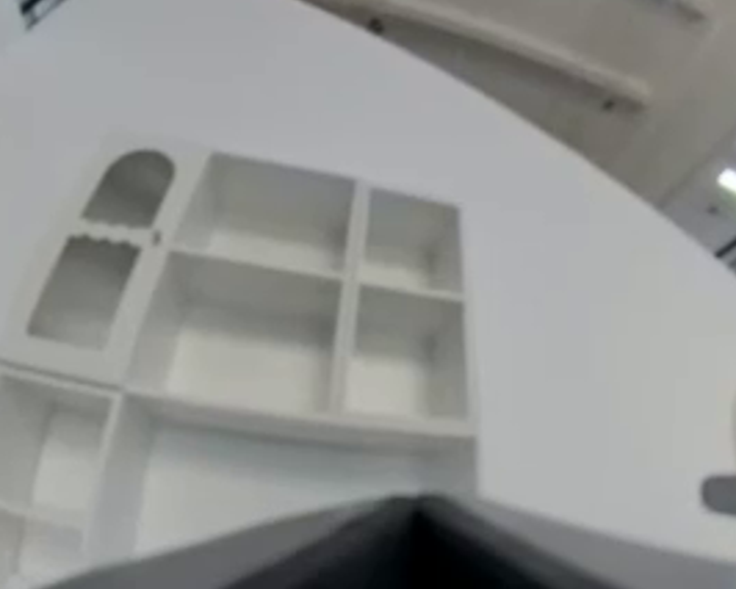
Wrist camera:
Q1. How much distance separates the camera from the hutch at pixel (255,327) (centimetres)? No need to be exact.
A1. Roughly 106 cm.

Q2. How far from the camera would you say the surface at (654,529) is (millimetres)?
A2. Roughly 983 mm.

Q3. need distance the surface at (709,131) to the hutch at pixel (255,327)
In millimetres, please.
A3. Roughly 6060 mm.

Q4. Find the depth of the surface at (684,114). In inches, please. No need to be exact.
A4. Roughly 178 in.

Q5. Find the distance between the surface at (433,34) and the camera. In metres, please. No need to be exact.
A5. Roughly 4.62 m.

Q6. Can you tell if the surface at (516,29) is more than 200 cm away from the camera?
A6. Yes.

